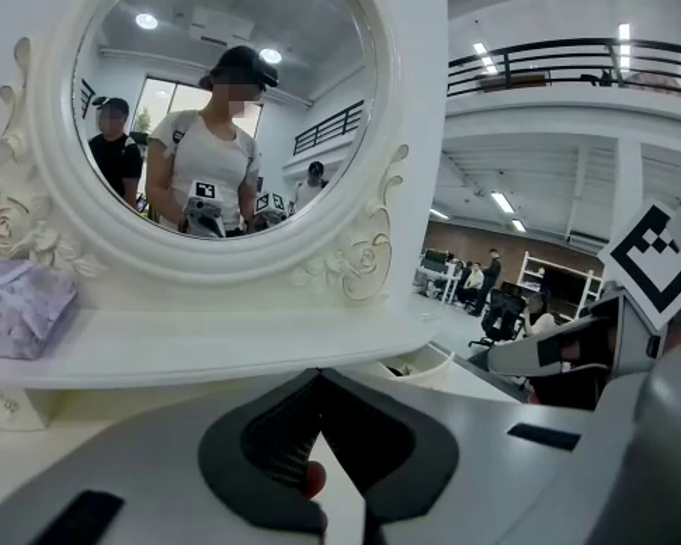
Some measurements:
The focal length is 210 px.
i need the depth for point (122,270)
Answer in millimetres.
Point (122,270) sits about 168 mm away.
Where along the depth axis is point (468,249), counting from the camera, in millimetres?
Approximately 5331 mm.
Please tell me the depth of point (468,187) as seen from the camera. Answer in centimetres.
Roughly 373.4 cm from the viewpoint.
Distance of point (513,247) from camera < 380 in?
yep
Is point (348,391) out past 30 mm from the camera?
yep
